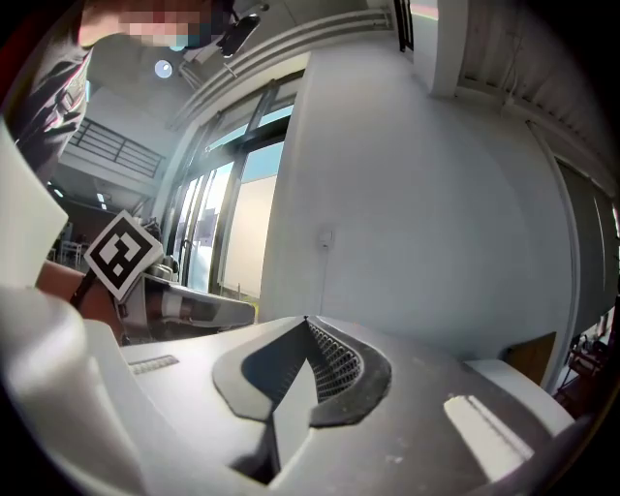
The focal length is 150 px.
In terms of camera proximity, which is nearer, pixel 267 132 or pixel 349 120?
pixel 349 120

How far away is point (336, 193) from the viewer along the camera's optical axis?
2.537 feet

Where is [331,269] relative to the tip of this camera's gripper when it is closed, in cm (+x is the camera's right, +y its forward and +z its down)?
(11.5, 61.8, 6.3)

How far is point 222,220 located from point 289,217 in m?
1.11

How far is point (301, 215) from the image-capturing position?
0.83 m

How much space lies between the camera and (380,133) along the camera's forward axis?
0.72 meters

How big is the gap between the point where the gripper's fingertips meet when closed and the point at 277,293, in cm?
76.2

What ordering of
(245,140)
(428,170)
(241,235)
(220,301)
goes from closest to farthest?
(220,301) < (428,170) < (241,235) < (245,140)

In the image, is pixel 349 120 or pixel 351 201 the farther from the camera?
pixel 349 120

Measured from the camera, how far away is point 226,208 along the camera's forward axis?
1.53 metres

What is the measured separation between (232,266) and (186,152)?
356.7 cm

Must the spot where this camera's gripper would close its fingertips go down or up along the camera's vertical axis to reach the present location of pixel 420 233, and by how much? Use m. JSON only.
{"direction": "up", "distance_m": 0.112}

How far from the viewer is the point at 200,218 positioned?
1.76 meters

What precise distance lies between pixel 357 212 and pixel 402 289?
1.394 feet

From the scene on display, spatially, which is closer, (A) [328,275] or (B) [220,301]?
(B) [220,301]

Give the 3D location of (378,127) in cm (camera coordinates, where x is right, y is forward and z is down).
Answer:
(42.9, 72.3, -75.4)

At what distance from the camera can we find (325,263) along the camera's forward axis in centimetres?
74.0

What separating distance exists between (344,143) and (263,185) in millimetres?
922

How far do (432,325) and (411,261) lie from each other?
1.040ft

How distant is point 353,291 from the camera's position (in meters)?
0.67

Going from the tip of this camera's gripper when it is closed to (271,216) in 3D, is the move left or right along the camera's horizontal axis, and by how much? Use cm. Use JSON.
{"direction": "left", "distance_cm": 23.2}

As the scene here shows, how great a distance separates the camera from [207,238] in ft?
5.25

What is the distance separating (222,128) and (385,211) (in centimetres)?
372.6

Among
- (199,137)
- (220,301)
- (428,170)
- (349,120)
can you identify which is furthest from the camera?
(199,137)

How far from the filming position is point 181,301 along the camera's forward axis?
109 millimetres

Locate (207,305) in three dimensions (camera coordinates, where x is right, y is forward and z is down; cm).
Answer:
(-10.3, 12.4, 6.0)

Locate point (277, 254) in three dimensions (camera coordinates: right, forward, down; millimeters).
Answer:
(-192, 844, 45)
